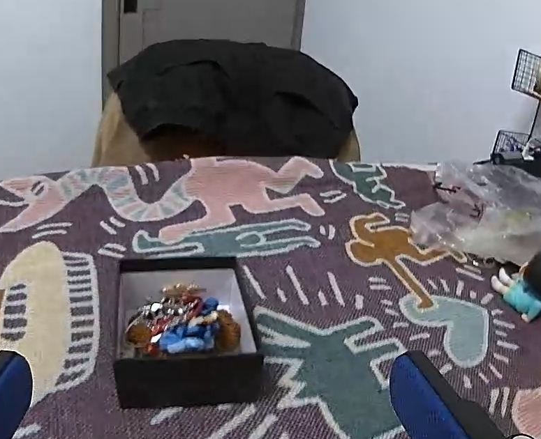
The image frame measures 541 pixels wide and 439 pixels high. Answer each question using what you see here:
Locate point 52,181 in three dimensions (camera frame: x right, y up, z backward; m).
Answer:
(-0.285, 0.052, -0.513)

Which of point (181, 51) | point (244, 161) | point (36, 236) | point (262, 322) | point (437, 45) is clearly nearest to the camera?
point (262, 322)

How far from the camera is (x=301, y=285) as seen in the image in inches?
17.56

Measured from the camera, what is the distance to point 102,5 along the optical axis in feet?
4.69

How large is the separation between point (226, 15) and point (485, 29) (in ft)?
3.58

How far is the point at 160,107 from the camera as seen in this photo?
70.9 cm

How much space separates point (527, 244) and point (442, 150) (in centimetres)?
80.5

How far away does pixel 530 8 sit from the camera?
83.1cm

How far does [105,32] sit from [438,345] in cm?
161.2

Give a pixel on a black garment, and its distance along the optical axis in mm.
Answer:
(239, 99), 795 mm

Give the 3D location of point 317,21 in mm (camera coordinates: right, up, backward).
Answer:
(223, 848, -1714)

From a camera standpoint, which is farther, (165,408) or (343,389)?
(343,389)

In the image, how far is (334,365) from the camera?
13.93 inches

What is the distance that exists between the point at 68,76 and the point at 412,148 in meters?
1.32

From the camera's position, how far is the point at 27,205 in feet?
1.59

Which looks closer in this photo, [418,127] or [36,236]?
[36,236]

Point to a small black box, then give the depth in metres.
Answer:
(186,382), 0.278 metres

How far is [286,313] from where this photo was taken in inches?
15.93

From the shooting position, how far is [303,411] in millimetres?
309
